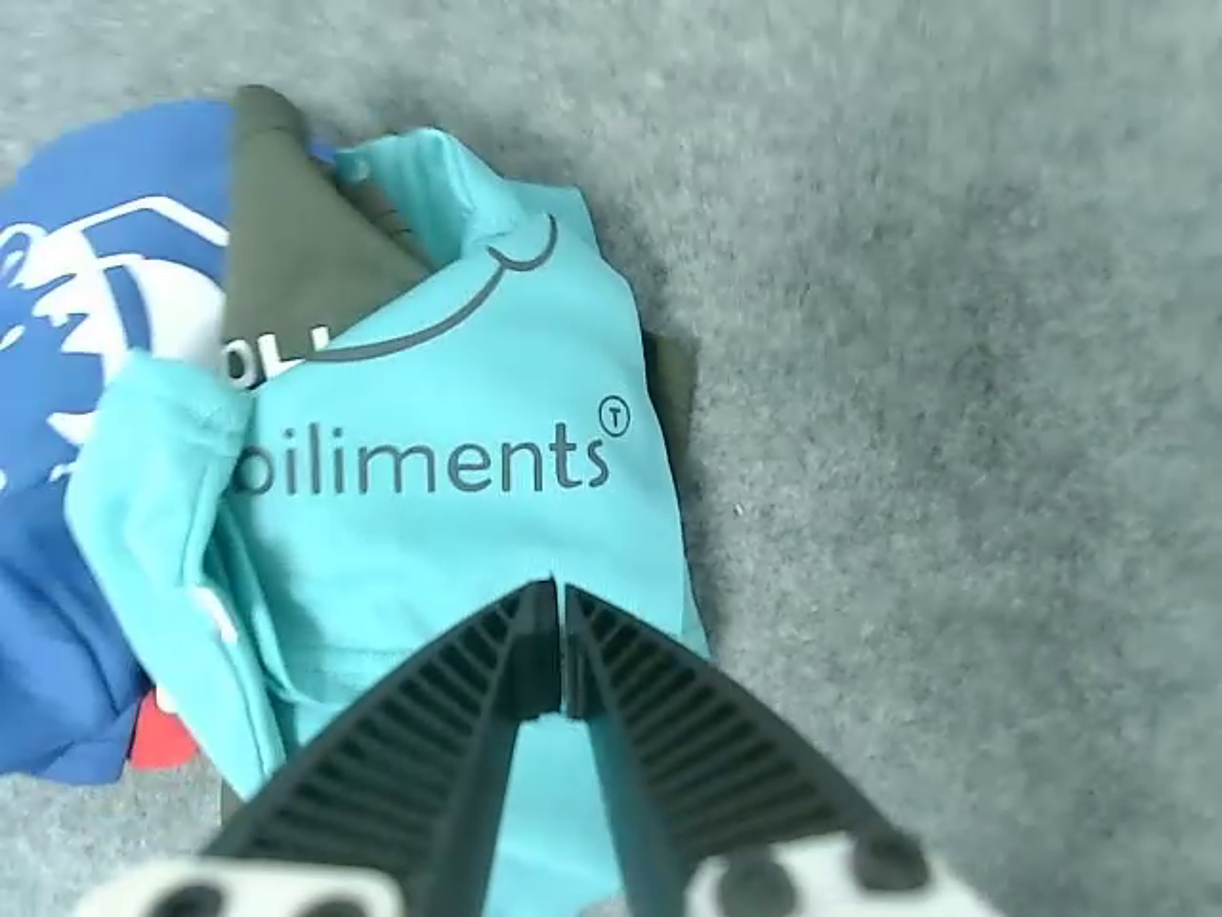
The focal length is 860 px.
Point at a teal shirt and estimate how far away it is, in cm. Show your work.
Pixel: (281, 535)
Edge pixels: (79, 540), (641, 366)
Span in the image = sqrt((641 - 79)^2 + (540 - 366)^2) = 588 px
Actual span: about 15.8 cm
Distance from the camera = focal length * actual span / span in the image = 860 * 15.8 / 588 = 23.1 cm
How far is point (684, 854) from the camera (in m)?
0.081
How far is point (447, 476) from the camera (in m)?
0.228
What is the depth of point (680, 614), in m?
0.244
